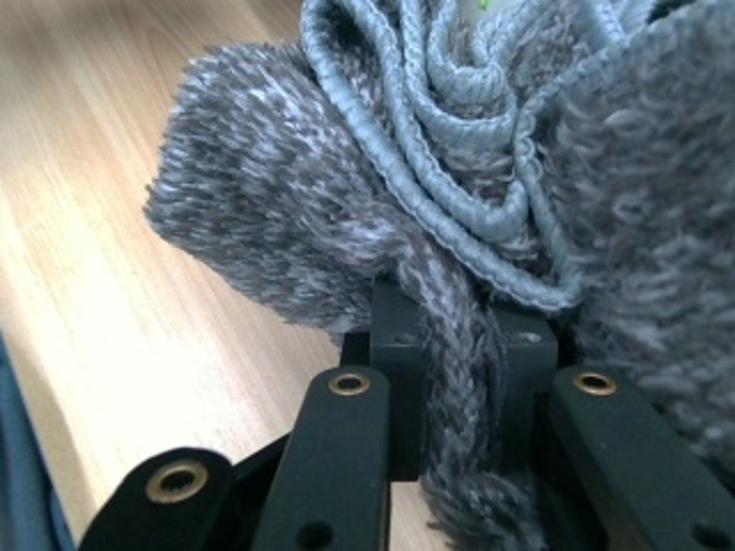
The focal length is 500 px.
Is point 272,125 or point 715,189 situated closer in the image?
point 715,189

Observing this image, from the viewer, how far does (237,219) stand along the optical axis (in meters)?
0.103

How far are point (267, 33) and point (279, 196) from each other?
0.183 meters

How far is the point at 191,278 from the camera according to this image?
8.27 inches

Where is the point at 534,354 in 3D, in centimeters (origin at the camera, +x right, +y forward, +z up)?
(2.6, 7.5, -1.2)

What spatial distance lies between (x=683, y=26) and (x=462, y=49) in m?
0.040

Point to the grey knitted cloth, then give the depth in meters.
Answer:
[559, 230], 0.084 meters

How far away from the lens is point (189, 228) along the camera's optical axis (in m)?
0.106

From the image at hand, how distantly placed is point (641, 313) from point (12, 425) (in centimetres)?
22.9

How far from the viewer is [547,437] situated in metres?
0.072

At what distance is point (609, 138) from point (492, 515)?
6.3 centimetres

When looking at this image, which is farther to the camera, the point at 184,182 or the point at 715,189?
the point at 184,182

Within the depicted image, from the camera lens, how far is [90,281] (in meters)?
0.223

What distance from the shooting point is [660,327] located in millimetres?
73

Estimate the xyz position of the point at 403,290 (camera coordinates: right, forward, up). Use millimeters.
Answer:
(7, 90, -3)

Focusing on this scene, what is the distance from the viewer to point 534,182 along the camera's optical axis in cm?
8.5

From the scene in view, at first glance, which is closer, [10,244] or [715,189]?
[715,189]

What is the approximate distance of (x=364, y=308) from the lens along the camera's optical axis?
10.6cm
